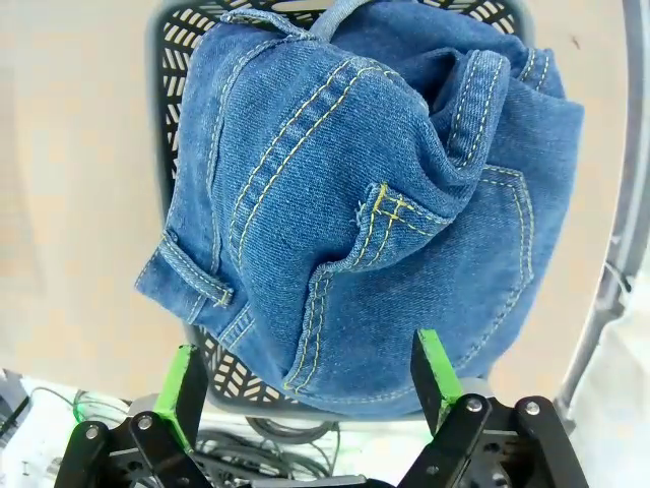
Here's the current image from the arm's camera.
- Is the gap between the camera and the spot at pixel [261, 198] smaller than 53 millimetres? (yes/no)
= no
- How far off is the spot at pixel [179, 33] from whoever took this picture (millimeters)? Roughly is fine. Leave out the unit.
= 191
- I'd like the distance from the camera to the spot at pixel [206, 232]. Report lengths in millimeters. Roughly is fine. Leave out the unit.
= 180
